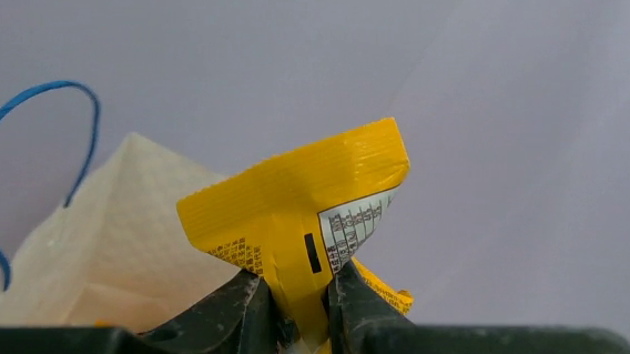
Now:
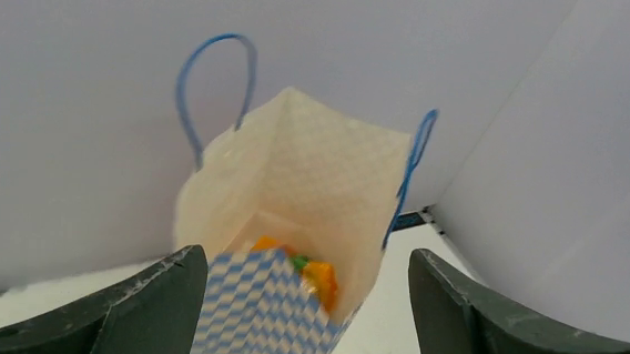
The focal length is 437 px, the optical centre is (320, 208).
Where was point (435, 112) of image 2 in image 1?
hidden
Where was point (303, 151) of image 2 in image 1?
[153, 212]
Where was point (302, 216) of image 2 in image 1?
[152, 287]
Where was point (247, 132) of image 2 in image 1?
[79, 204]
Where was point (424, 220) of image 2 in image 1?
hidden
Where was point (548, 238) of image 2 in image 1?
[410, 271]
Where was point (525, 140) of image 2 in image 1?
hidden
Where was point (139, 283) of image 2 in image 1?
on the gripper
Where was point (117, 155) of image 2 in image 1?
out of view
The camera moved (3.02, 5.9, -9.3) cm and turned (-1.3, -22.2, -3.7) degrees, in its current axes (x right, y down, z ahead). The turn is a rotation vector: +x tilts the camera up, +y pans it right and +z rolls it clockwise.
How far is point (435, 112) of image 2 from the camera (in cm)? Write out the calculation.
Same point in image 1: hidden, so can't triangulate
Estimated depth: about 65.5 cm
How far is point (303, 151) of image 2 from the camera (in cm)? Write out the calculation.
Same point in image 1: (153, 212)
Lens distortion: small
Without the rotation = (153, 212) rotated by (1.3, 22.2, 3.7) degrees = (330, 197)
Parallax in y = 197 - 151 = 46 px
Pixels from centre = 197 - 208 = -11 px
Depth = (focal length * move down - pixels from centre * move ahead) / parallax = (437 * 5.9 - (-11) * (-9.3)) / 46 = (2578.3 - 102.3) / 46 = 2476 / 46 = 53.8 cm
